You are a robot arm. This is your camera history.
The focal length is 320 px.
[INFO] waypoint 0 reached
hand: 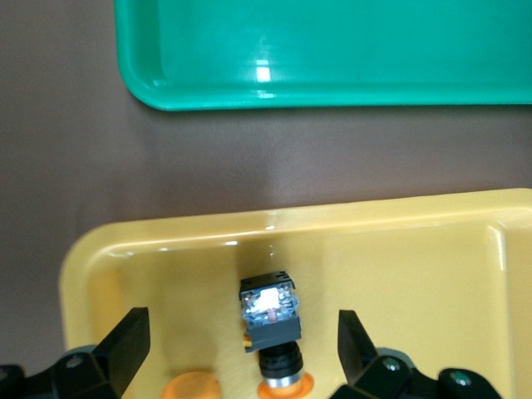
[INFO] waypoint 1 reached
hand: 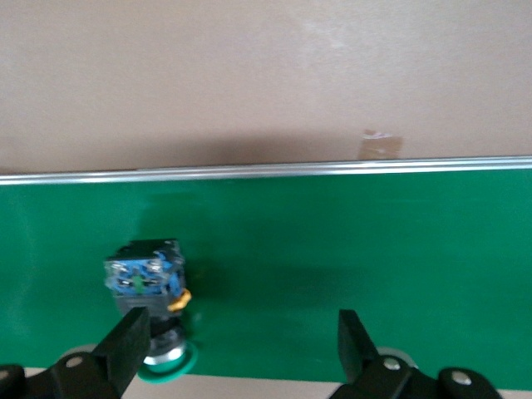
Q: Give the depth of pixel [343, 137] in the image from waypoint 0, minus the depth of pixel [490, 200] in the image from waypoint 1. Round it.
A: 2 in
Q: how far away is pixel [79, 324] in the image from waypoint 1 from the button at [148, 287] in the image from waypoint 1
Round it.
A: 4 in
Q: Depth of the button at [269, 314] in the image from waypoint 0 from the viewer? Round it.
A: 8 in
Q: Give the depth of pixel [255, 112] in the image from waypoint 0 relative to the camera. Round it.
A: 9 in
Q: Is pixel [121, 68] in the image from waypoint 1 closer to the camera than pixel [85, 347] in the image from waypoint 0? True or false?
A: False
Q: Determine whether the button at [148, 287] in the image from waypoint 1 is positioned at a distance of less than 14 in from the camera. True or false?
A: True
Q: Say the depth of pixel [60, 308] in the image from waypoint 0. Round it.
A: 8 in
